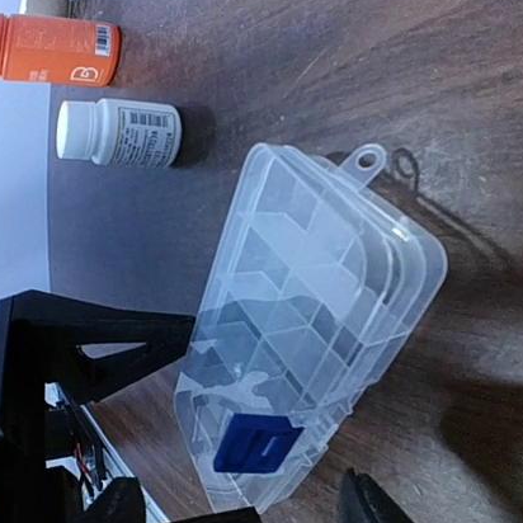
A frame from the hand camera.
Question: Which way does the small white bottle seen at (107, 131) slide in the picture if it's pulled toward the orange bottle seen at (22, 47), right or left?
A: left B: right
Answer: A

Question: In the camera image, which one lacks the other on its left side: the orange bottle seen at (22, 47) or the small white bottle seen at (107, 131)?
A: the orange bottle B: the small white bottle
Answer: A

